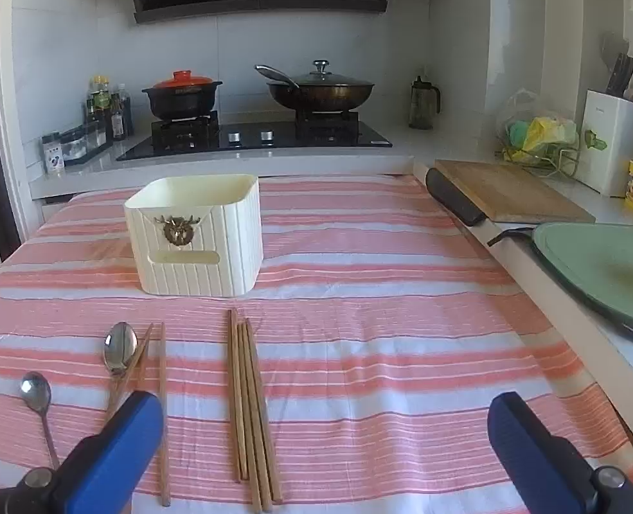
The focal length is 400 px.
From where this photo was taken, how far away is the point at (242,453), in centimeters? 28.7 cm
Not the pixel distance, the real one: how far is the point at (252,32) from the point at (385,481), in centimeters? 143.0 cm
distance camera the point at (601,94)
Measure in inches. 27.9 in
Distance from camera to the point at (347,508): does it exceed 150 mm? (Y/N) Y
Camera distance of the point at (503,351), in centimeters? 39.3 cm
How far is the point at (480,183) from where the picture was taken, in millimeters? 687 mm
